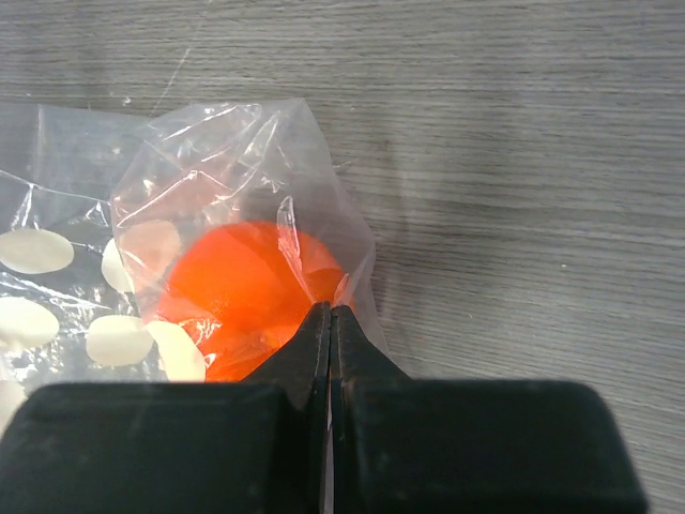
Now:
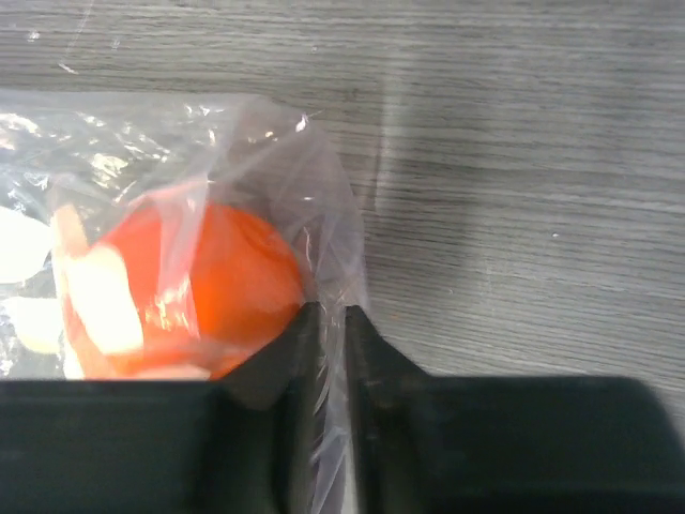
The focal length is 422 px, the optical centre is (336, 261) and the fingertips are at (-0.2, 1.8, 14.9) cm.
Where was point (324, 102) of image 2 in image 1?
[361, 151]
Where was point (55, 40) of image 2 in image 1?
[143, 103]
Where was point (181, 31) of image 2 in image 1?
[245, 96]
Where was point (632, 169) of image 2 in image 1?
[628, 207]
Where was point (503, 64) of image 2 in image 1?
[511, 120]
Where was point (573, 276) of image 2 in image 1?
[582, 303]
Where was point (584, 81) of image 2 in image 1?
[582, 134]
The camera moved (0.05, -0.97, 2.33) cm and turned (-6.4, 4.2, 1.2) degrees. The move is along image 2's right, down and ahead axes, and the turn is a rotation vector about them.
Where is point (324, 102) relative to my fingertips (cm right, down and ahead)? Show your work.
Same point in image 1: (361, 151)
Lens distortion: small
With the camera's turn undone = (361, 151) rotated by (6.4, -4.2, -1.2) degrees = (327, 99)
Parallax in x = 327 - 324 = 3 px, too small to triangulate
Depth by eye ≈ 15.1 cm
Right of the camera = (x - centre x) · depth / focal length = (324 - 336) · 15.1 / 422 = -0.4 cm
Down from the camera = (y - centre y) · depth / focal length = (102 - 261) · 15.1 / 422 = -5.7 cm
From the fingertips = (right, down, depth) - fingertips = (-0.4, -5.7, 15.1) - (-0.2, 1.8, 14.9) = (-0.2, -7.5, 0.2) cm
Between the fingers? no
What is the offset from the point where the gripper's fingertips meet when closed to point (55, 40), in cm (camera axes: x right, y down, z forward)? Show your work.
Same point in image 1: (143, 103)
Lens distortion: small
With the camera's turn undone = (143, 103) rotated by (6.4, -4.2, -1.2) degrees = (89, 44)
Parallax in x = 89 - 55 = 34 px
Pixels from centre = 89 - 336 = -247 px
Depth = (focal length · move right - pixels from centre · move ahead) / parallax = (422 · 0.05 - (-247) · 2.33) / 34 = (21.1 - (-575.51)) / 34 = 596.61 / 34 = 17.5 cm
Right of the camera ≈ -11.8 cm
Down from the camera ≈ -9.3 cm
From the fingertips = (right, down, depth) - fingertips = (-11.8, -9.3, 17.5) - (-0.2, 1.8, 14.9) = (-11.6, -11.1, 2.6) cm
Between the fingers? no
